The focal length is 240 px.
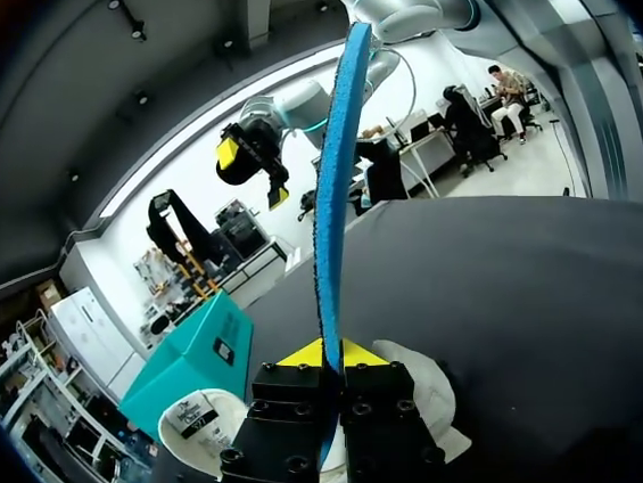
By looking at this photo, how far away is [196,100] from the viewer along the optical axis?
238.7 centimetres

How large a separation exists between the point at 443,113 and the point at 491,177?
5.328ft

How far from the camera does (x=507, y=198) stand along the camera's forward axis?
381 millimetres

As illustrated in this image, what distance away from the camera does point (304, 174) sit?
3.100m

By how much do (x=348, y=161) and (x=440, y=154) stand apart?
13.769ft

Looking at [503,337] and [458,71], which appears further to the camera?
[458,71]

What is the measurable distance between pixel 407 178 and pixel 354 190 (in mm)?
1259

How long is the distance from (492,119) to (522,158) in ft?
4.265

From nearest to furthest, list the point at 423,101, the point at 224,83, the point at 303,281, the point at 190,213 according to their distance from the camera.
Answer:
the point at 303,281, the point at 190,213, the point at 224,83, the point at 423,101

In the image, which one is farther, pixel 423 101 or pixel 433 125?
pixel 423 101

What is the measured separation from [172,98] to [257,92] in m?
1.187

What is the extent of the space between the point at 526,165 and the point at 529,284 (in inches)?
110.92

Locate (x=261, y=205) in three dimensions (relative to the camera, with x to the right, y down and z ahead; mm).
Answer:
(-782, -464, 3029)

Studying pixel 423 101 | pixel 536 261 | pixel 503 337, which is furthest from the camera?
pixel 423 101

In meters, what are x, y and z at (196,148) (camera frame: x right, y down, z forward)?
(-1.720, -1.271, 2.801)

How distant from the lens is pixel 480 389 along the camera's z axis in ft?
0.504

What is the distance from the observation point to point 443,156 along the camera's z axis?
137.45 inches

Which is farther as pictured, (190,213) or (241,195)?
(241,195)

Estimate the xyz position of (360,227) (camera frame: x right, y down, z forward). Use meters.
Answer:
(0.142, -0.053, 0.879)

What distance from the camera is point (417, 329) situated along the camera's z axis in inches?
11.14

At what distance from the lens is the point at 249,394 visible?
1.191 feet

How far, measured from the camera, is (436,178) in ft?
11.532

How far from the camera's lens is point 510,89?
2.282m
